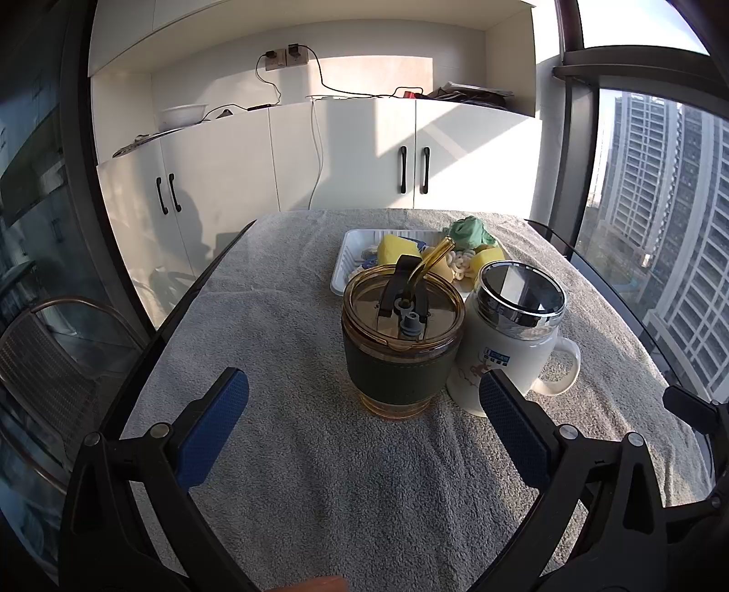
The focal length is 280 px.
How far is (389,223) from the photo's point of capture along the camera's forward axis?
59.6cm

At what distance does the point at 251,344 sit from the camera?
1.013 feet

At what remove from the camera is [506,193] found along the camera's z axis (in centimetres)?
72.0

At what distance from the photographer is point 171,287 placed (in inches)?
36.88

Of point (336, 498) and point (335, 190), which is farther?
point (335, 190)

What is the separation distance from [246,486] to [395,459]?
12.5 centimetres

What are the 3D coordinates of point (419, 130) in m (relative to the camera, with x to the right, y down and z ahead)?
(0.149, -0.417, 0.638)

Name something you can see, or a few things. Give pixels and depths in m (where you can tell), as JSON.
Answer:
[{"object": "grey towel", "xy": [283, 318], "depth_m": 0.345}, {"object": "white lidded mug", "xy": [510, 346], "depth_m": 0.176}, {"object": "metal chair", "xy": [50, 364]}, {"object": "white tray", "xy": [341, 273], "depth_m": 0.381}, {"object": "amber tumbler", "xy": [401, 355], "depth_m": 0.170}, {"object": "crumpled green cloth", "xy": [469, 232], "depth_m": 0.398}]

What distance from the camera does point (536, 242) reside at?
0.520m

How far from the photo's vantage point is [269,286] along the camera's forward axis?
0.406 m

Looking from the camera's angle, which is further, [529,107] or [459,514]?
[529,107]

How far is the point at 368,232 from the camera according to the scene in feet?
1.611

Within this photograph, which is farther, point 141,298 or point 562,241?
point 141,298

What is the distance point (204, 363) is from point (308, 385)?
0.131 meters

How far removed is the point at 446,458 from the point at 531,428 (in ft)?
0.524

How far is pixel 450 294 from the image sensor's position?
204mm

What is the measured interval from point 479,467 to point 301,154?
75.7 centimetres

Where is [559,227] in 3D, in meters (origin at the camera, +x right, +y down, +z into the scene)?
(0.613, -0.197, 0.704)
